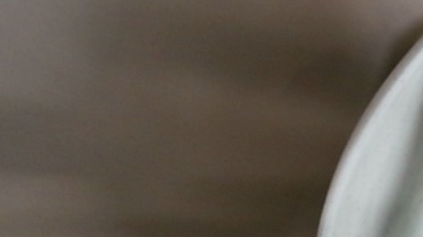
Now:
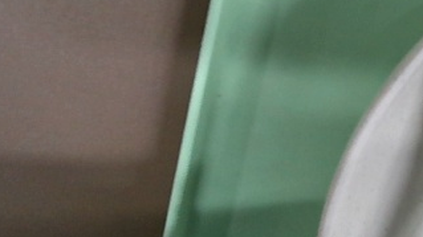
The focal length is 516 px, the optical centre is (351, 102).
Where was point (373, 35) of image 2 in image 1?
out of view
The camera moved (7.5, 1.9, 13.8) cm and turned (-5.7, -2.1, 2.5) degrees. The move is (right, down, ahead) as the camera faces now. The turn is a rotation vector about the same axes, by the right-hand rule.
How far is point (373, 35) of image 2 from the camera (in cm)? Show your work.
In image 1: out of view, so can't triangulate
Depth by eye ≈ 18.1 cm
